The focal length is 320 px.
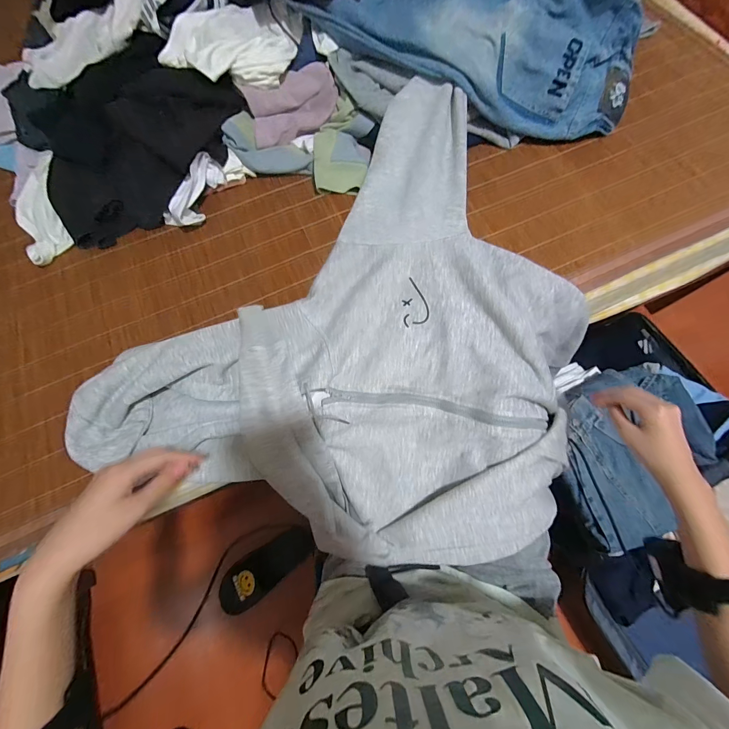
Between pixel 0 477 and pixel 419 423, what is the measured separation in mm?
565

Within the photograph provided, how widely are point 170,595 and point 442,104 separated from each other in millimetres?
1194

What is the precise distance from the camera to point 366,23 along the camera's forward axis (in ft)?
1.71

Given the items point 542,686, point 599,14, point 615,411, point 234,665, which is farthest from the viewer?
point 234,665

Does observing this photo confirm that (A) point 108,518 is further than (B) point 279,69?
No

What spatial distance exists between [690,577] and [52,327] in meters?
0.89

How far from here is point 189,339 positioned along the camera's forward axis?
1.424 ft

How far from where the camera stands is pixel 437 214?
0.50m

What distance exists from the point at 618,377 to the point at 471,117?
0.60 m

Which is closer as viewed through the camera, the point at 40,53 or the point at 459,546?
the point at 459,546

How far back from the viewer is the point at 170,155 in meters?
0.52

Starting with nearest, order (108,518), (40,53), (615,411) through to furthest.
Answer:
(108,518) < (615,411) < (40,53)

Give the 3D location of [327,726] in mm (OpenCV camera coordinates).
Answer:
(-24, 234, 208)

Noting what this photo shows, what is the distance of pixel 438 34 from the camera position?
50.6cm

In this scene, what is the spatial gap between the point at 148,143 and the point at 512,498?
2.467 feet

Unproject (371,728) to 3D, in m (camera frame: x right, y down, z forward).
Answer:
(0.004, 0.227, 0.201)

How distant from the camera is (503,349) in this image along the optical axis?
1.452 ft

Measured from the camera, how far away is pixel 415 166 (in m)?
0.52

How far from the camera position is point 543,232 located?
1.730 ft

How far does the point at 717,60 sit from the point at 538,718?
106.1 cm

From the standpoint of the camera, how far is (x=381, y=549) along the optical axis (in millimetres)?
445

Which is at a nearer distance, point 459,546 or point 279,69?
point 459,546

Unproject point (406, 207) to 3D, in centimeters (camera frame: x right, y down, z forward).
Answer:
(6.7, -24.9, 51.4)
